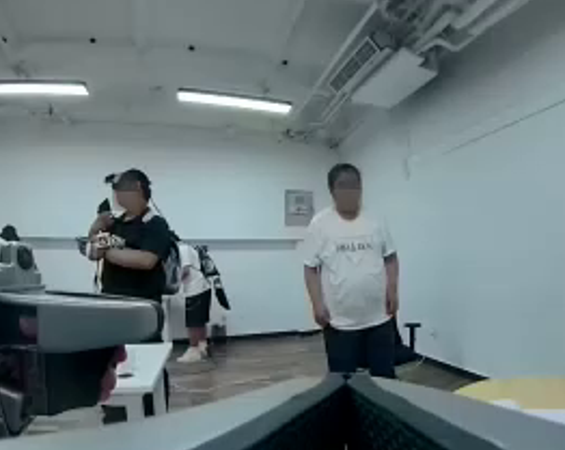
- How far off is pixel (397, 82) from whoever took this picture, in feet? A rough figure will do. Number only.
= 9
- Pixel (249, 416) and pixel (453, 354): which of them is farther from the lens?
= pixel (453, 354)
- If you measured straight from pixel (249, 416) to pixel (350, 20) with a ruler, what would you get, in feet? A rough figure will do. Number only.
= 11
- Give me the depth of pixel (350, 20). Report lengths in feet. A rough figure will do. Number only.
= 9
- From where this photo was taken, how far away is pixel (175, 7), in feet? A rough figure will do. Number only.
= 9
